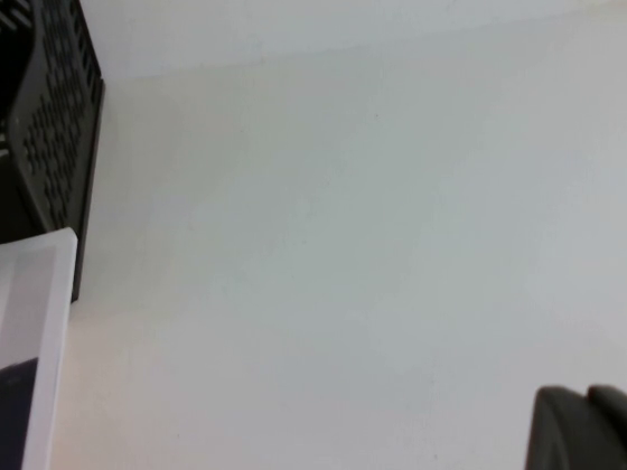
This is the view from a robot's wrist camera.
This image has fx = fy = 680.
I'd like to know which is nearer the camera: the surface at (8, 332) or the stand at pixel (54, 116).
the surface at (8, 332)

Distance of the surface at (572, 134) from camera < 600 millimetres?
yes

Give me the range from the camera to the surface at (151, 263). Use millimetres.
roughly 390 millimetres

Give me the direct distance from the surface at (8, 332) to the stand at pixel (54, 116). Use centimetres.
roughly 16.4 centimetres

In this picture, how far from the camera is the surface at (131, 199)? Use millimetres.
roughly 440 millimetres

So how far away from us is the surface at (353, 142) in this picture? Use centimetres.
roughly 47.7 centimetres

